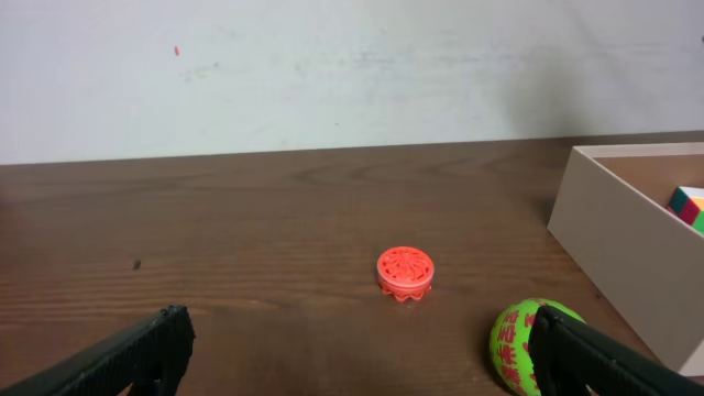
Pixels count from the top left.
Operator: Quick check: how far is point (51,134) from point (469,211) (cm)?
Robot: 66.2
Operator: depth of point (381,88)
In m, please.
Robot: 0.575
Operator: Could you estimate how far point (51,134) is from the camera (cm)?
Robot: 57.6
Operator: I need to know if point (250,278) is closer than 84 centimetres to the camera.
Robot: yep
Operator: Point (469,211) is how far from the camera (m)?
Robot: 0.447
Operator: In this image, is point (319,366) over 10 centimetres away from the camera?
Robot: yep
